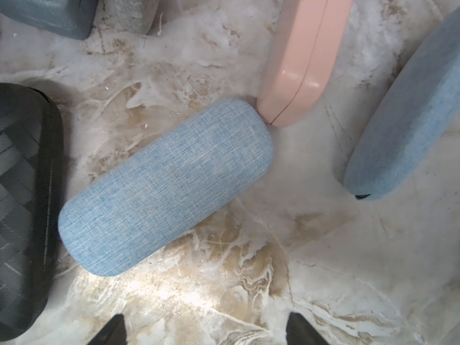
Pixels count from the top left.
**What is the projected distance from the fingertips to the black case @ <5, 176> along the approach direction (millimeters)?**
Approximately 66 mm.

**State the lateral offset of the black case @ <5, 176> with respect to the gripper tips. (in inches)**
Probably 5.0 in to the left.

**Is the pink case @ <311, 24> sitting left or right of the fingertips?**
Going by the photo, right.

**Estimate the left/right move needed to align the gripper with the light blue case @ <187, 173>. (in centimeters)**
Something like 1.5 cm to the left.

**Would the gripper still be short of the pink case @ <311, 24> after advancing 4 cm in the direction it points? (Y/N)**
Y

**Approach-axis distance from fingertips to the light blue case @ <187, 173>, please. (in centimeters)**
Roughly 7.6 cm ahead of the tips.

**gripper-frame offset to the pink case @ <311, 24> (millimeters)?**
It's 55 mm to the right, 113 mm up and 86 mm forward.

